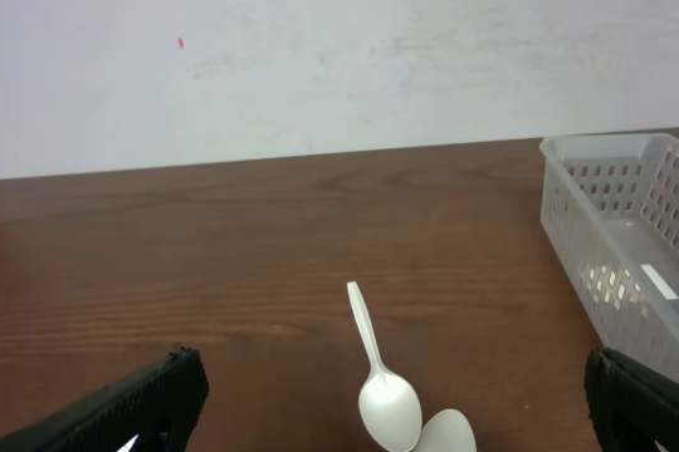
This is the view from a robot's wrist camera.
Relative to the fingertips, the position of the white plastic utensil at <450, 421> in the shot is lower.
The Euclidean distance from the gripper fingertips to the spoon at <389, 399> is 18 centimeters.
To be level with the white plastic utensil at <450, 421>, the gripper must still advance 10 centimeters.
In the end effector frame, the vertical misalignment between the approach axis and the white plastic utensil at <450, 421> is 15 centimeters down.
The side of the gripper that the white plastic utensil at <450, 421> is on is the right.
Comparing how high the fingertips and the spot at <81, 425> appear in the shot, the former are higher.
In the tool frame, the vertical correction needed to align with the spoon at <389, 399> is 14 centimeters down.
